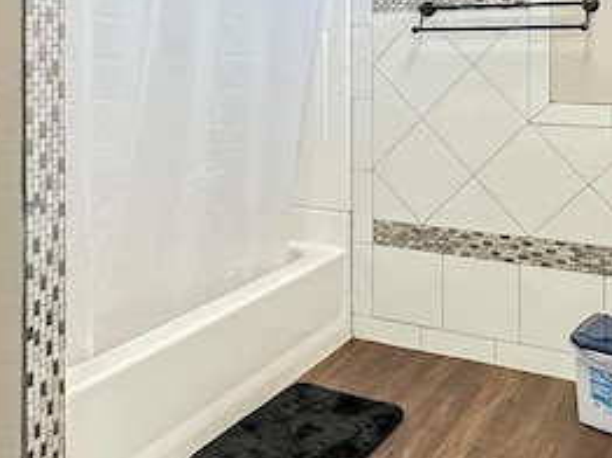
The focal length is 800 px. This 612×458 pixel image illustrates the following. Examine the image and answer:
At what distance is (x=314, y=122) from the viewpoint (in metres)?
3.24

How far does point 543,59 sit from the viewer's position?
2.77 m

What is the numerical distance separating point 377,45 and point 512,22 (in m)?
0.55

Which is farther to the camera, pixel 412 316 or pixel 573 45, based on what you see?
pixel 412 316

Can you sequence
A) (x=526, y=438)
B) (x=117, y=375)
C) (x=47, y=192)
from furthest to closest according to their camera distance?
(x=526, y=438), (x=117, y=375), (x=47, y=192)

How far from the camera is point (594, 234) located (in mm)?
2781

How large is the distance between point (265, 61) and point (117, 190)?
0.77 metres

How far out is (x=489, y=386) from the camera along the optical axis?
9.40 ft

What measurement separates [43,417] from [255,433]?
0.85 meters

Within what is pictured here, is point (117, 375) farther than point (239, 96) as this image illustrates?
No

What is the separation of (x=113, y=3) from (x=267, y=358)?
1295 mm

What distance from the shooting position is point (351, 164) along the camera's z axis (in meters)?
3.22

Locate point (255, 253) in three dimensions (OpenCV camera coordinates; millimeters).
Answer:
(-172, 78, 2837)

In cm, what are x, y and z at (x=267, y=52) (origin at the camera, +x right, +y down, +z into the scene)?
(-13, -61, 269)

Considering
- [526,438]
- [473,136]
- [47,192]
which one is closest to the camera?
[47,192]

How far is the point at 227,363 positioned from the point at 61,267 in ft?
2.88

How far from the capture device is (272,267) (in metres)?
2.95

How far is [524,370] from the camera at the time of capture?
2985mm

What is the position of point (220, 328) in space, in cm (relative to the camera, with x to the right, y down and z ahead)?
(-26, 29, 249)

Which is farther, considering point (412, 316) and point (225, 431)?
point (412, 316)

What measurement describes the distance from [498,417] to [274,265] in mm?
936

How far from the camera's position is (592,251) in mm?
2792

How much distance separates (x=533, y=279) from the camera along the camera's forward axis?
115 inches
